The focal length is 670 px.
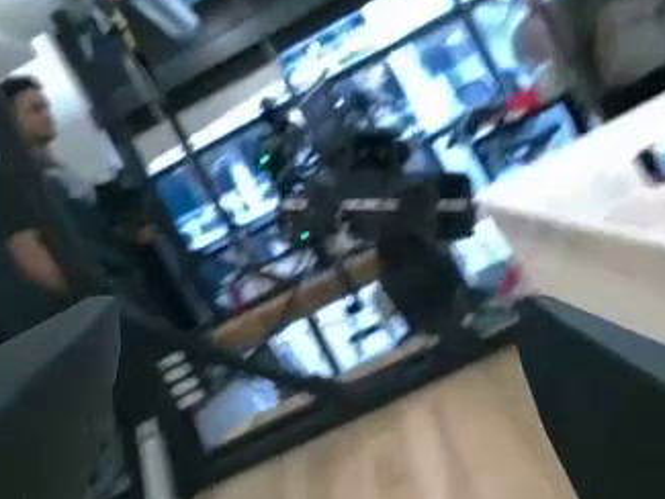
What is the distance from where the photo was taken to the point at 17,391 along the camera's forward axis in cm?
7.0

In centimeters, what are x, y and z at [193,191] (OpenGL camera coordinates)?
(-77.3, 32.2, -362.8)

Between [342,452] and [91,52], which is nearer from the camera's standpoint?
[342,452]

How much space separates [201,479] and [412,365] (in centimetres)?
28.5

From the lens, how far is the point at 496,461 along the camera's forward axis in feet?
1.843

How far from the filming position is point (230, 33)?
429.6cm

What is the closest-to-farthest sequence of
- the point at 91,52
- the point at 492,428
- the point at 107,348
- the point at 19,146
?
the point at 107,348 → the point at 492,428 → the point at 19,146 → the point at 91,52

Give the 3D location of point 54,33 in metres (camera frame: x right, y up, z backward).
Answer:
(-1.565, 1.213, -3.574)

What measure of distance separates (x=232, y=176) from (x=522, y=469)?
3697mm

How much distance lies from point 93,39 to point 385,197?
333.7 cm

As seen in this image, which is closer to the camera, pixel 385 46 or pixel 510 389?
pixel 510 389

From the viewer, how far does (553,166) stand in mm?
456

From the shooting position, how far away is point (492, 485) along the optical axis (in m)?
0.534

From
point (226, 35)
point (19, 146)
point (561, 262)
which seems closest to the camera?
point (561, 262)

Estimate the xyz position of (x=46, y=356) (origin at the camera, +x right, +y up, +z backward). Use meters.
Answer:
(-0.035, -0.013, -0.079)

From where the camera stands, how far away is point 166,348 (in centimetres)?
80.5

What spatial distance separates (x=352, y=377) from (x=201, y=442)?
0.669 ft

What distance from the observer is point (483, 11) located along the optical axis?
14.083 feet

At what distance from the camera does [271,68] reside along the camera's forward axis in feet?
14.157

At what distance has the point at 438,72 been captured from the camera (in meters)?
4.332

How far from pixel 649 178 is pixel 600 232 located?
0.259 m

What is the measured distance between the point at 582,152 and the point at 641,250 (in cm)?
26.3

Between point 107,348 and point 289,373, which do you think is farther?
point 289,373
